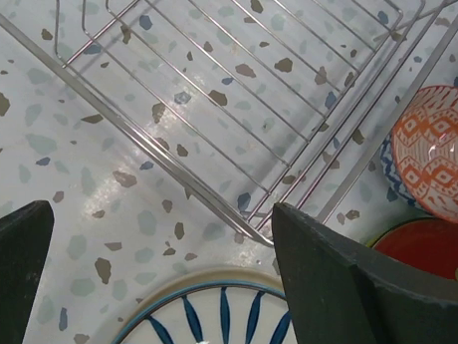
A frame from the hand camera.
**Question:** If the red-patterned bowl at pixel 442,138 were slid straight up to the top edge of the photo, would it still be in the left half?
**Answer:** no

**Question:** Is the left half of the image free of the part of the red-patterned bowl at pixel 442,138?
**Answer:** yes

